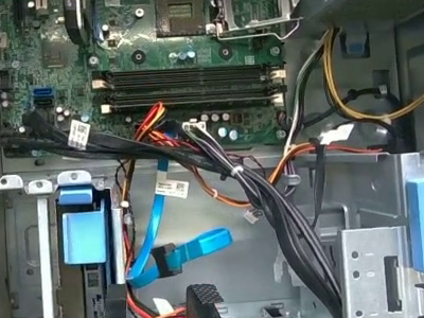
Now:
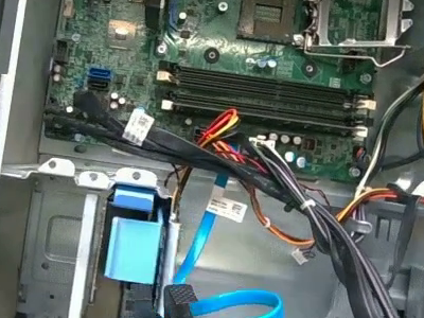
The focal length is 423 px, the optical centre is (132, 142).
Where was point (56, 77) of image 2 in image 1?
[5, 104]
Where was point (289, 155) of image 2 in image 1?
[222, 131]
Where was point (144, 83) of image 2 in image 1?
[84, 93]
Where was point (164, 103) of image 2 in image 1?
[103, 107]
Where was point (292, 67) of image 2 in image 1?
[210, 53]
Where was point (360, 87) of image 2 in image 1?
[272, 59]
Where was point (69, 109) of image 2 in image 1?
[21, 129]
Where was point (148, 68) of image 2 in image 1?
[85, 79]
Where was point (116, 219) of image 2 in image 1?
[64, 216]
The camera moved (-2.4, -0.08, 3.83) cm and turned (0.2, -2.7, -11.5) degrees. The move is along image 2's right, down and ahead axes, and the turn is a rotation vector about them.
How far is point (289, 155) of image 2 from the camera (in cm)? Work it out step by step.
Same point in image 1: (222, 131)
Lens distortion: small
With the camera's turn undone = (222, 131) rotated by (-0.2, 2.7, 11.5) degrees = (243, 153)
Shift in x = 243 - 289 = -46 px
Pixels from centre = 243 - 132 = 111 px
Depth = (focal length × move right - pixels from centre × move ahead) / shift = (423 × (-2.4) - 111 × 3.83) / (-46) = (-1015.2 - 425.13) / (-46) = -1440.33 / (-46) = 31.3 cm
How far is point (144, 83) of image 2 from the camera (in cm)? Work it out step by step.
Same point in image 1: (84, 93)
Lens distortion: small
With the camera's turn undone = (84, 93) rotated by (-0.2, 2.7, 11.5) degrees = (115, 88)
Shift in x = 115 - 144 = -29 px
Pixels from centre = 115 - 132 = -17 px
Depth = (focal length × move right - pixels from centre × move ahead) / shift = (423 × (-2.4) - (-17) × 3.83) / (-29) = (-1015.2 - (-65.11)) / (-29) = -950.09 / (-29) = 32.8 cm
